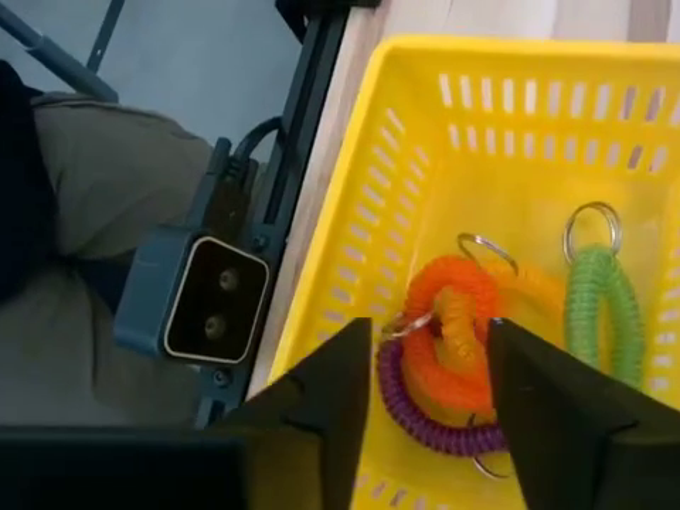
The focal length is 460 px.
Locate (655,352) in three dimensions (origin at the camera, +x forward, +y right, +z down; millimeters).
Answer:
(133, 98, 30)

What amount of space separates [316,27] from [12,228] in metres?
0.444

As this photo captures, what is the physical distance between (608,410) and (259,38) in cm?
152.4

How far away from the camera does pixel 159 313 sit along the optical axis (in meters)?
0.160

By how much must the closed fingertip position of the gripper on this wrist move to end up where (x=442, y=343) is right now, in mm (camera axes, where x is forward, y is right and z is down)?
(52, 15, 12)

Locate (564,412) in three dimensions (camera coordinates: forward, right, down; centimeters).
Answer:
(6.5, 3.3, 2.3)

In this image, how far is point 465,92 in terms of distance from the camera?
0.495 ft

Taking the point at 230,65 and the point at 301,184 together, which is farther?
the point at 230,65

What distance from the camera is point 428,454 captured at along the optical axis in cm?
16.0

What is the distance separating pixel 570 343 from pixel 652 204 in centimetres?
6.2

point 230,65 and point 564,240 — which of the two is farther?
point 230,65

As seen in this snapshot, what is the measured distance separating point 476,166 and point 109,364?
21.79 inches

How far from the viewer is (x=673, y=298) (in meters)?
0.130

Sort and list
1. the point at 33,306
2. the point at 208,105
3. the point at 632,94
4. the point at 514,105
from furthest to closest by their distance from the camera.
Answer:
the point at 208,105 > the point at 33,306 > the point at 514,105 > the point at 632,94

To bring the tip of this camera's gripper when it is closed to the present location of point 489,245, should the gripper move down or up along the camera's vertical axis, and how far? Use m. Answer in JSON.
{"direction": "up", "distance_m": 0.022}

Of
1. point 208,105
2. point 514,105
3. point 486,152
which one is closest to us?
point 514,105

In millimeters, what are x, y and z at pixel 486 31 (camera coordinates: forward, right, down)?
(197, 65, -99)

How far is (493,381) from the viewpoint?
0.095m

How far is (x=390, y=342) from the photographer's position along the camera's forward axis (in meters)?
0.167

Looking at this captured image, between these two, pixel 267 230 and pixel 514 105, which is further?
pixel 267 230

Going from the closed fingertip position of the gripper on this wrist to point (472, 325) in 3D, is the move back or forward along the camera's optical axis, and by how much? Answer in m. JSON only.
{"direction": "forward", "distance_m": 0.043}

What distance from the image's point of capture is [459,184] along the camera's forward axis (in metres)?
0.182

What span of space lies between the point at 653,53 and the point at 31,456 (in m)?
0.146

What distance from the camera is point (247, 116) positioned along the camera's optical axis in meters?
1.337

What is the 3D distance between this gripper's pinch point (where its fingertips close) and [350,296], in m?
0.050

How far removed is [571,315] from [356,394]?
8.5 centimetres

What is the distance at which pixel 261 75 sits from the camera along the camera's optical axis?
1.358 metres
